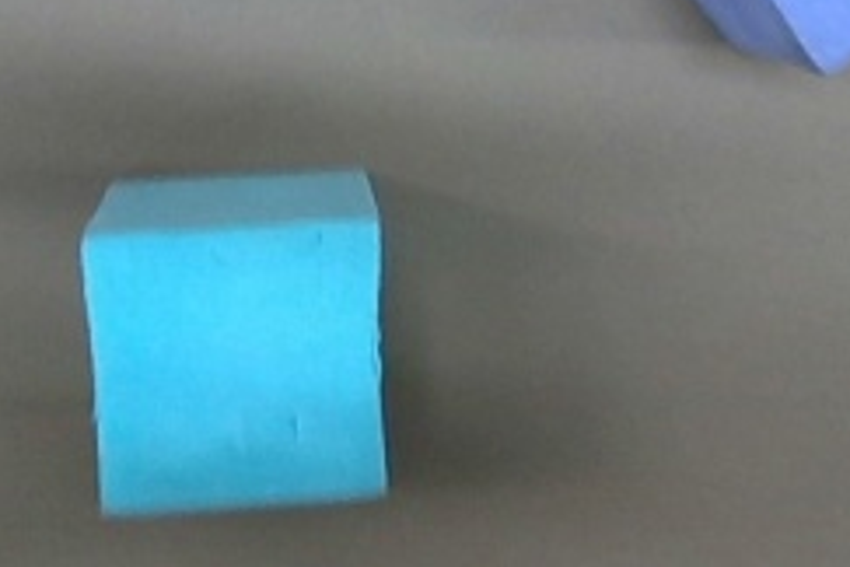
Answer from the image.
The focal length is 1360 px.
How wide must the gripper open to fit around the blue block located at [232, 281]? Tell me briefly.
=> The estimated width of the blue block located at [232, 281] is 6 cm.
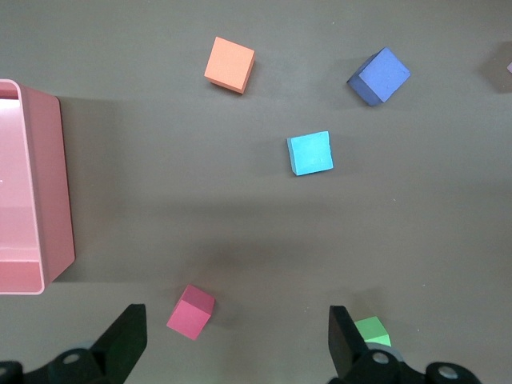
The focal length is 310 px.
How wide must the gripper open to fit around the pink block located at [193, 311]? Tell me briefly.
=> The estimated width of the pink block located at [193, 311] is 6 cm.
